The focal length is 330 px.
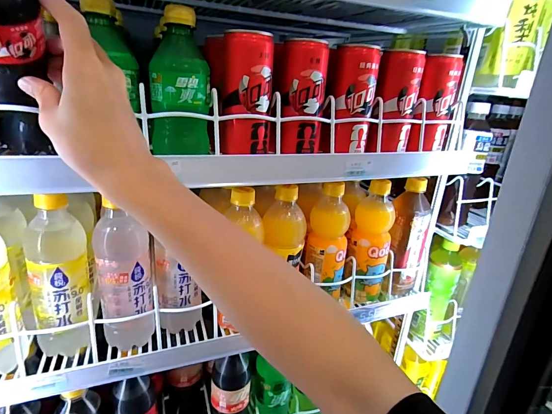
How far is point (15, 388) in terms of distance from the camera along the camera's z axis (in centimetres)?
36.9

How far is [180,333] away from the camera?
1.502 feet

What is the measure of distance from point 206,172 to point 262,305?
17.2cm

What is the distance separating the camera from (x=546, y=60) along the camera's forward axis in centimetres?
35.8

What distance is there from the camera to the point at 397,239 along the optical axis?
21.20 inches

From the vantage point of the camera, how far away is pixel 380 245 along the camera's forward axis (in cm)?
52.0

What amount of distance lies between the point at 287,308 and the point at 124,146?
174mm

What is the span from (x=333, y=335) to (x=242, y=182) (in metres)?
0.21

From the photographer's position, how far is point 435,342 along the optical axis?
68.2 centimetres

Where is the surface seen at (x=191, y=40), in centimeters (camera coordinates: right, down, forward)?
(-8.8, -17.4, 34.3)

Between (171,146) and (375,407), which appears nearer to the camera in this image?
(375,407)

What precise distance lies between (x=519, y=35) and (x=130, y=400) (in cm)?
74.9

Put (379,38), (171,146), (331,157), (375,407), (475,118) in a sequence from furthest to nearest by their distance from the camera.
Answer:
(379,38)
(475,118)
(331,157)
(171,146)
(375,407)

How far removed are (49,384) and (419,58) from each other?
591 mm

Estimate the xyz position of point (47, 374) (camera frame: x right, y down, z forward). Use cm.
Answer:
(-26.5, 19.4, 37.7)

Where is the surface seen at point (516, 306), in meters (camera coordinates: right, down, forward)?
(0.300, 0.124, 0.407)

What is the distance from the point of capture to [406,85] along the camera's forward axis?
16.81 inches

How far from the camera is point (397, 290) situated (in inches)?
22.40

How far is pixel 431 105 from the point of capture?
46.0 centimetres

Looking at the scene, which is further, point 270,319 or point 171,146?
point 171,146

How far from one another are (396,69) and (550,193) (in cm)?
22.9

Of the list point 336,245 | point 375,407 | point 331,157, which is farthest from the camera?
point 336,245

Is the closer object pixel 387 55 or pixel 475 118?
pixel 387 55
